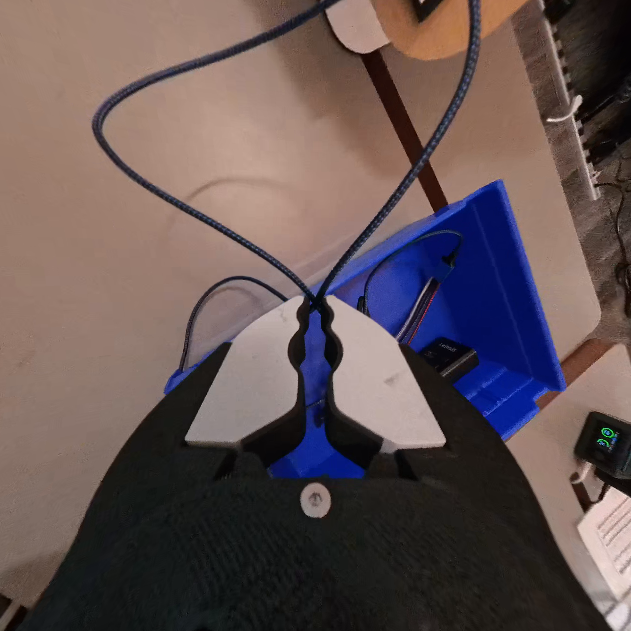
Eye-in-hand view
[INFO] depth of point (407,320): 30.0 cm.
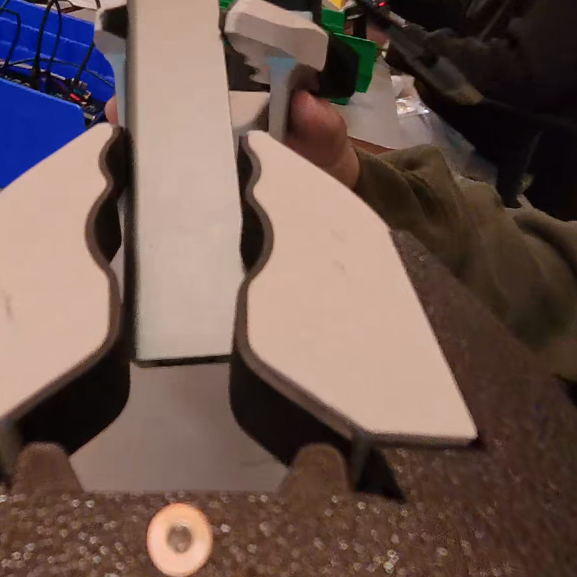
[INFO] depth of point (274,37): 14.7 cm.
